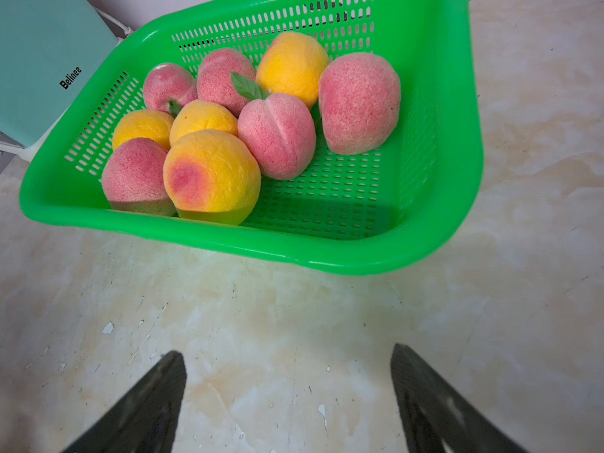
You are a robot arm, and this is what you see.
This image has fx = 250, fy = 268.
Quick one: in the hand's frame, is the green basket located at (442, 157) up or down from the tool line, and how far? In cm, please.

up 5.5 centimeters

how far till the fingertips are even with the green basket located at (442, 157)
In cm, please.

about 7.5 centimeters

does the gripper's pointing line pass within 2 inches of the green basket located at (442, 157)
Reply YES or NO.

NO

